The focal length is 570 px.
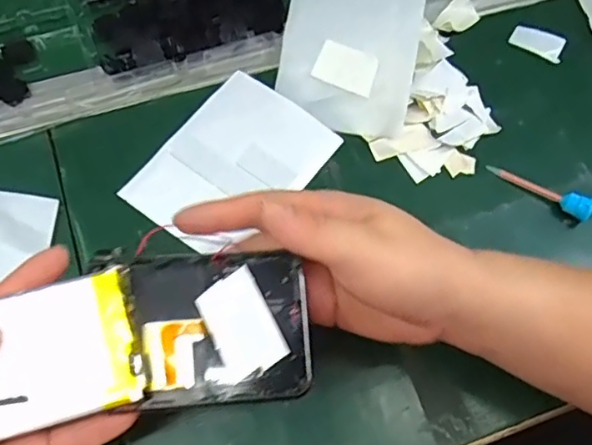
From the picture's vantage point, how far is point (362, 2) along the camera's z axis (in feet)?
1.414

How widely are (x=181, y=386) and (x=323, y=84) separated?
0.247m

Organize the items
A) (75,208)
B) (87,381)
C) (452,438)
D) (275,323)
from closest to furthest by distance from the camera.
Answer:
(87,381)
(275,323)
(452,438)
(75,208)

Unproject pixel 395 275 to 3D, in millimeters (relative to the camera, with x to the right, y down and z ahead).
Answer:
(47, 25, 269)

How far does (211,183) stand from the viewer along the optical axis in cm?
40.1

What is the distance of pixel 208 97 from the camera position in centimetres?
43.2

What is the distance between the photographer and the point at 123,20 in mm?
447

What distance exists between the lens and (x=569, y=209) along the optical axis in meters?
0.401

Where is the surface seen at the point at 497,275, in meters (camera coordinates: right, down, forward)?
(0.102, 0.027, 0.288)

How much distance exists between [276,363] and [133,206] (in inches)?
6.84

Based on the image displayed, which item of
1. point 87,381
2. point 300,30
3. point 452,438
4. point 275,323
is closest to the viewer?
point 87,381

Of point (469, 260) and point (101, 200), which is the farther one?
point (101, 200)

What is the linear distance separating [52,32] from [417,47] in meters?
0.279

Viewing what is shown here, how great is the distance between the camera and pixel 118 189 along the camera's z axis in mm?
400

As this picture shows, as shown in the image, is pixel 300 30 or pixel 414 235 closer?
pixel 414 235

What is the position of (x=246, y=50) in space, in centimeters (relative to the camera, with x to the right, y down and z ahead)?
(-3.8, -13.2, 44.3)

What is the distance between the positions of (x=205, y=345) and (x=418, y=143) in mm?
225

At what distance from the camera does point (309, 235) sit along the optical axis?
0.263 meters

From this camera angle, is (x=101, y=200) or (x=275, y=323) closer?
(x=275, y=323)

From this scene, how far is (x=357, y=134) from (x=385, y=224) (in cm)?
16.1

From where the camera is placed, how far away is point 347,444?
344 mm

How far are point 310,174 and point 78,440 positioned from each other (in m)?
0.222

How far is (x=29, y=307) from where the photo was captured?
0.869 ft
